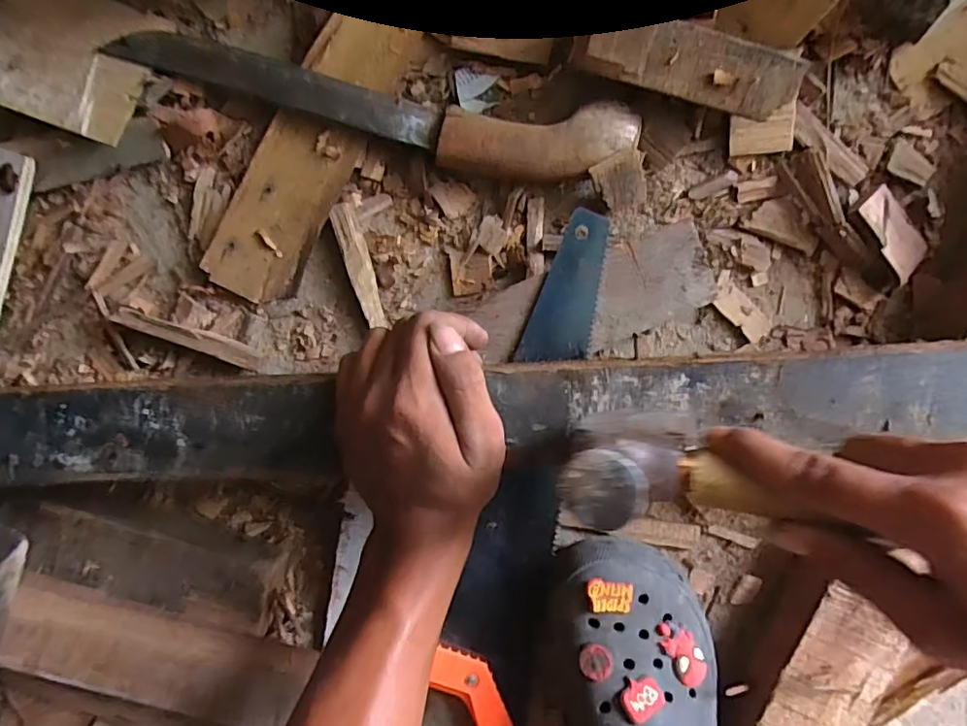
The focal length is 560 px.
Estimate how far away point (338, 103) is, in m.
0.37
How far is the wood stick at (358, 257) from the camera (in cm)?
40.1
